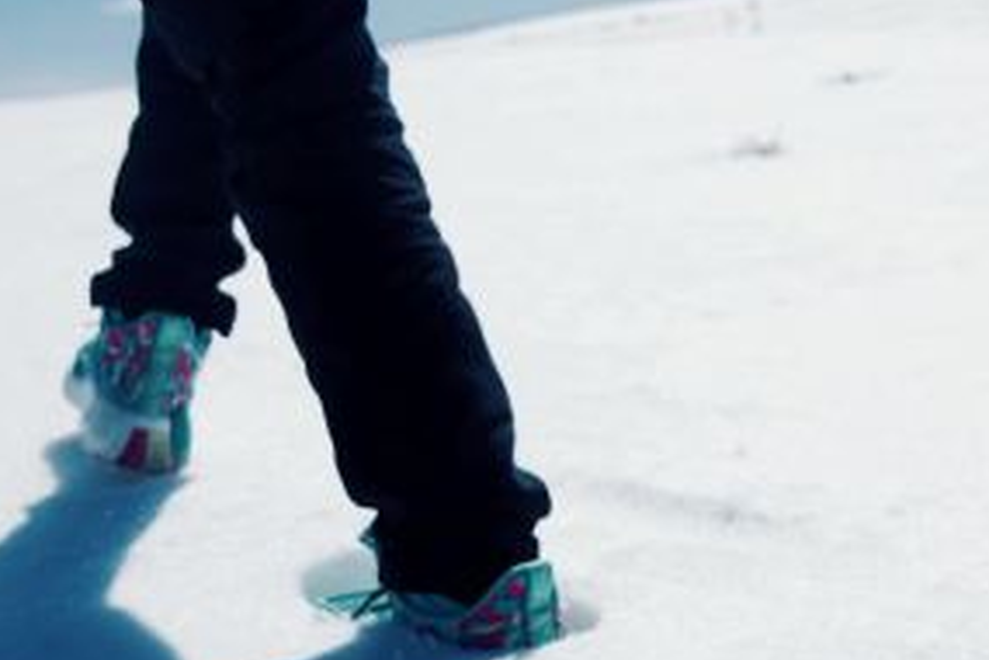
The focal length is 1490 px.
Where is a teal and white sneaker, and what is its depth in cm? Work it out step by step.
Pixel: (470, 623)
Edges: (327, 609), (560, 609)
Size in the image = 560 - 327 = 233 px
Physical size ≈ 22.0 cm
Distance from the camera = focal length * physical size / size in the image = 1490 * 22.0 / 233 = 140.7 cm
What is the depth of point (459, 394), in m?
1.401
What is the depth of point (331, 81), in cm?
139.7
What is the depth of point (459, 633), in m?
1.412
